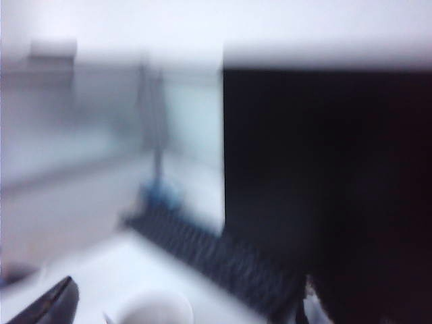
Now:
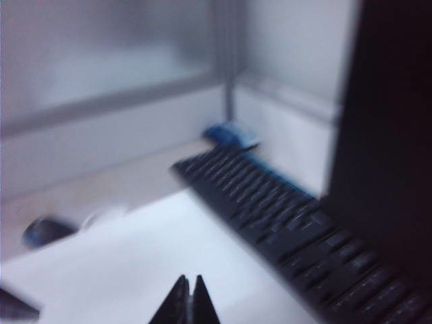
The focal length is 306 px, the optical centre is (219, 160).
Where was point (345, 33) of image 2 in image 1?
hidden
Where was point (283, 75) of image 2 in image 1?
[198, 142]
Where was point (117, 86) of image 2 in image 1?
[65, 158]
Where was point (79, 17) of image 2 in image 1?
[37, 109]
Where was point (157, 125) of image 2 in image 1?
[100, 186]
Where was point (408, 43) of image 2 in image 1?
[249, 139]
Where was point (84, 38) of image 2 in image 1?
[40, 124]
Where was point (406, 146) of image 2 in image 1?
[258, 187]
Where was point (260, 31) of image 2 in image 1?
[178, 112]
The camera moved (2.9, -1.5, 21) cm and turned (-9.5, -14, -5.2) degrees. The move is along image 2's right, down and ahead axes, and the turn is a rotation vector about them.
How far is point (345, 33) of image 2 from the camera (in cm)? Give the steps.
Match in image 1: hidden, so can't triangulate
Depth by eye ≈ 49.8 cm
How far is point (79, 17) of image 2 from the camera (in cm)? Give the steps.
Match in image 1: (37, 109)
Lens distortion: small
With the camera's turn undone = (37, 109) rotated by (9.5, 14, 5.2) degrees = (129, 51)
Parallax in x = 129 - 79 = 50 px
Pixels from centre = 129 - 219 = -90 px
Depth = (focal length × move right - pixels from centre × move ahead) / parallax = (306 × 2.9 - (-90) × 21) / 50 = (887.4 - (-1890)) / 50 = 2777.4 / 50 = 55.5 cm
